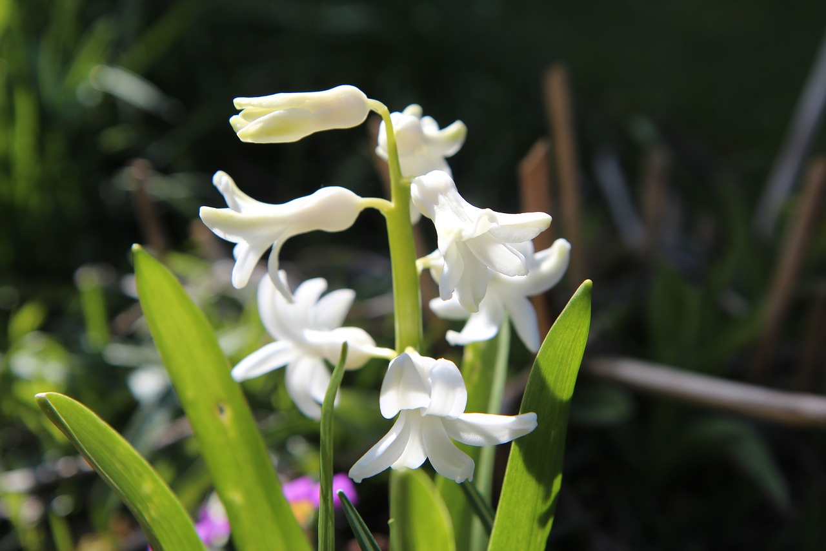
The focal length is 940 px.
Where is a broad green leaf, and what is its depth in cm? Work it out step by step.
Pixel: (548, 435)
Endpoints: (513, 548), (587, 280)
Size in the image = √((587 − 513)² + (548 − 280)²) = 278 px
Physical size ≈ 6.5 cm
Depth = focal length × physical size ÷ size in the image = 940 × 6.5 ÷ 278 = 22.0 cm
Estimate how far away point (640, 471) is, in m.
0.476
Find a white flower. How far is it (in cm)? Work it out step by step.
Pixel: (433, 420)
Endpoints: (386, 417), (534, 420)
Size in the image = √((534 − 386)² + (420 − 417)²) = 148 px
Physical size ≈ 3.3 cm
Depth = focal length × physical size ÷ size in the image = 940 × 3.3 ÷ 148 = 21.0 cm
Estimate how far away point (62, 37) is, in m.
0.640
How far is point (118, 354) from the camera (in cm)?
48.8
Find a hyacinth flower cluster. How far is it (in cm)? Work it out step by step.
Pixel: (459, 267)
Endpoints: (286, 95), (472, 479)
Size in the image = √((472 − 286)² + (479 − 95)²) = 427 px
Physical size ≈ 10.2 cm
Depth = focal length × physical size ÷ size in the image = 940 × 10.2 ÷ 427 = 22.5 cm
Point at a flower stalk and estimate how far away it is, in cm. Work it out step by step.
Pixel: (401, 246)
Endpoints: (379, 102), (412, 347)
Size in the image = √((412 − 379)² + (347 − 102)²) = 247 px
Physical size ≈ 6.0 cm
Depth = focal length × physical size ÷ size in the image = 940 × 6.0 ÷ 247 = 22.8 cm
